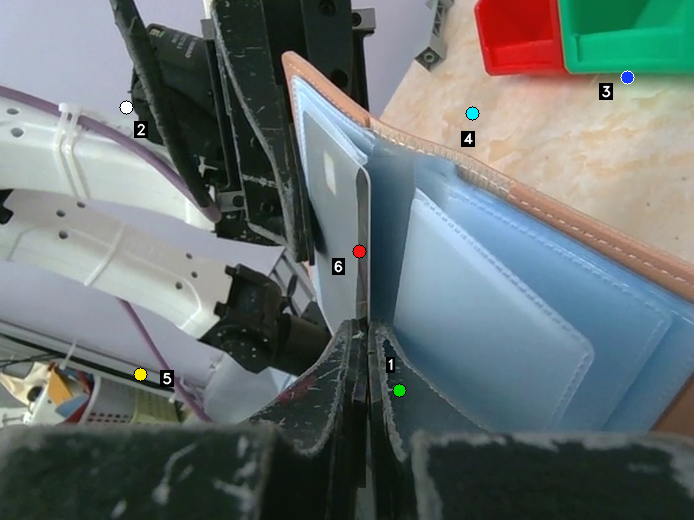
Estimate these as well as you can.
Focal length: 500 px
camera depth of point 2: 698 millimeters
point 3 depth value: 381 millimeters
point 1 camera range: 89 millimeters
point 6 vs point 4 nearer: point 6
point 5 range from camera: 810 millimeters
